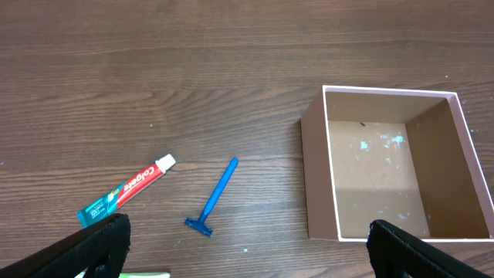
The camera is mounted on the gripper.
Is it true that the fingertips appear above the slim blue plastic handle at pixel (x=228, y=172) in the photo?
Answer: No.
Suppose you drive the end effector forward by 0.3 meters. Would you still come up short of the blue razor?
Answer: No.
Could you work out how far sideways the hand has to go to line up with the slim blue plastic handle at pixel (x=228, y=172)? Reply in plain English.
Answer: The lateral move that lines the hand up with the slim blue plastic handle is 0.028 meters left.
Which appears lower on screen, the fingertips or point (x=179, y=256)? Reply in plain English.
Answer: Point (x=179, y=256) is lower in the image.
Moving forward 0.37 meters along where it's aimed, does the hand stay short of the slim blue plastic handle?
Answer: No.
